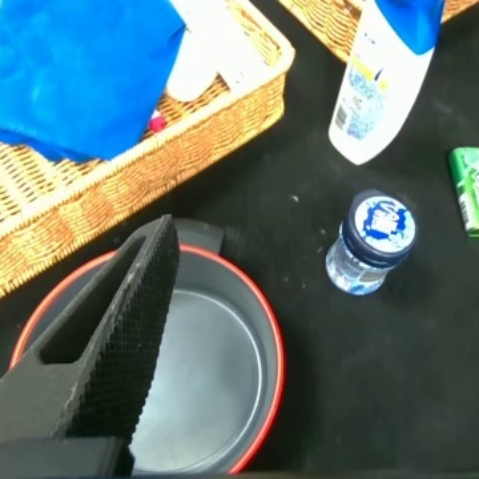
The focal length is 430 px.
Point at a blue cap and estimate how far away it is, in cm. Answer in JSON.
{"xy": [379, 225], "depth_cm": 27.4}
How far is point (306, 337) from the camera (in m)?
0.316
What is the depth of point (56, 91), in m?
0.321
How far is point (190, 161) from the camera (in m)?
0.344
